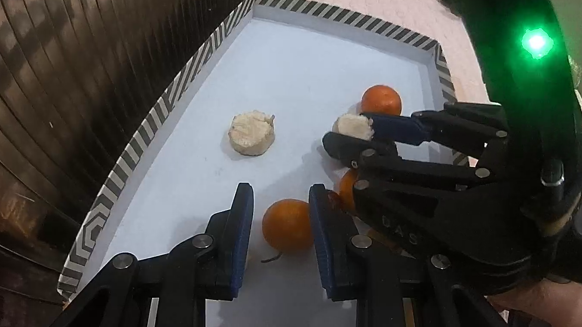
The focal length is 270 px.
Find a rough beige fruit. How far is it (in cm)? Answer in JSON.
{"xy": [250, 135], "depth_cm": 17.8}
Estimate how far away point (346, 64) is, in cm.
26.1
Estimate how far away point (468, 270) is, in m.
0.060
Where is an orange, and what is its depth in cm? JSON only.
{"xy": [379, 98], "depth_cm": 19.8}
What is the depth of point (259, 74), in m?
0.239
